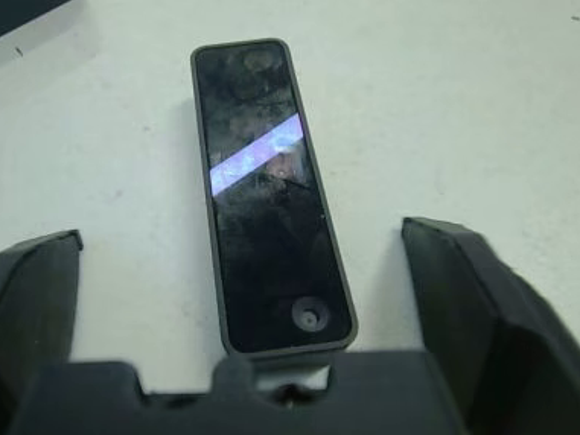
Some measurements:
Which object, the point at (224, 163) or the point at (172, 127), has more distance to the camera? The point at (172, 127)
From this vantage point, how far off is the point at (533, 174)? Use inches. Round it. 5 inches
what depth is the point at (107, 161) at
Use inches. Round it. 5 inches
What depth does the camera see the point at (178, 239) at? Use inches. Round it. 5 inches
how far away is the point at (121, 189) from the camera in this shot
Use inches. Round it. 5 inches
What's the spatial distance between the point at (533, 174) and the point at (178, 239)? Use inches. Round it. 4 inches
